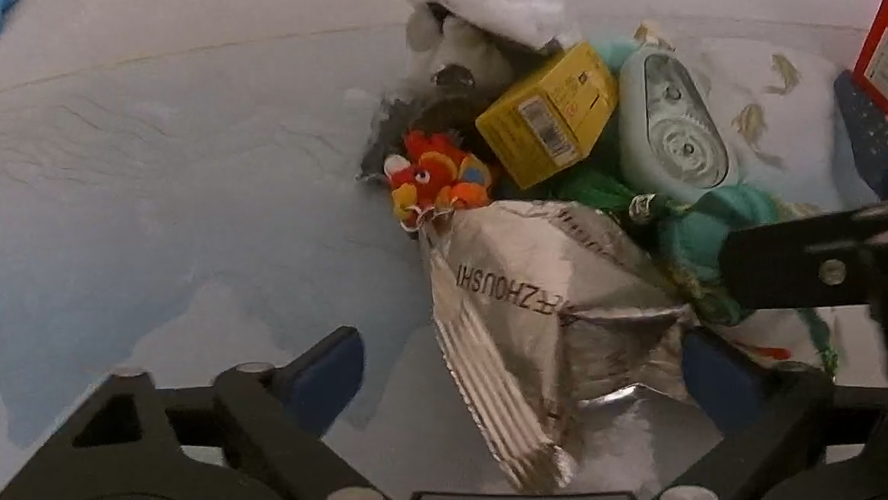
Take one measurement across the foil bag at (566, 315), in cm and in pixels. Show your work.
Physical span ≈ 6.3 cm
Edge pixels: (451, 375), (657, 268)
Span in the image = √((657 − 451)² + (375 − 268)²) = 232 px
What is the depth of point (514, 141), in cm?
20.8
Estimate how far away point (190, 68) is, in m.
0.28
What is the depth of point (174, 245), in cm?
19.9
